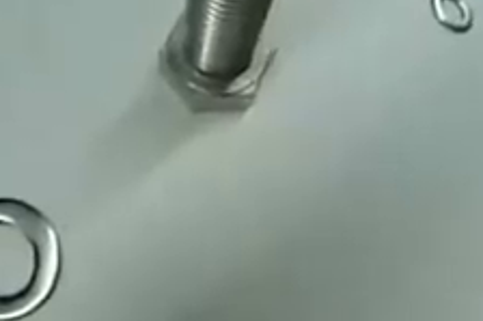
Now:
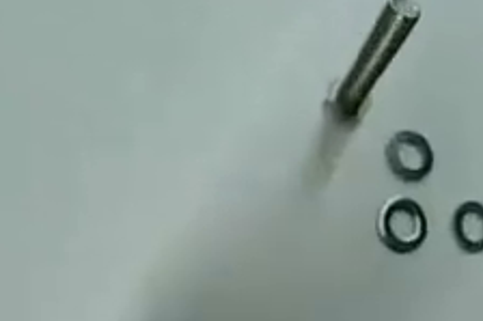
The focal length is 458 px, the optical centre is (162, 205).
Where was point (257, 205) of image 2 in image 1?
out of view
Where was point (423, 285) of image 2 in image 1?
[466, 64]
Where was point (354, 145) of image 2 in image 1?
out of view
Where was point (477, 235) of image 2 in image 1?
out of view
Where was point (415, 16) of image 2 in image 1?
out of view
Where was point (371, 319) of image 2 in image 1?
[419, 66]
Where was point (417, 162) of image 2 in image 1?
out of view
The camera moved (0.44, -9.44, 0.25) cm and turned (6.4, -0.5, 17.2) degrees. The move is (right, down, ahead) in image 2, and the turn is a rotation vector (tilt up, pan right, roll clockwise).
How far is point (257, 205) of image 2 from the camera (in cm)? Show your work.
In image 1: out of view, so can't triangulate
Depth by eye ≈ 14.8 cm
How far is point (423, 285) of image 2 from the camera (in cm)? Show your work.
In image 1: (466, 64)
Lens distortion: too large to triangulate
Depth by eye ≈ 13.7 cm
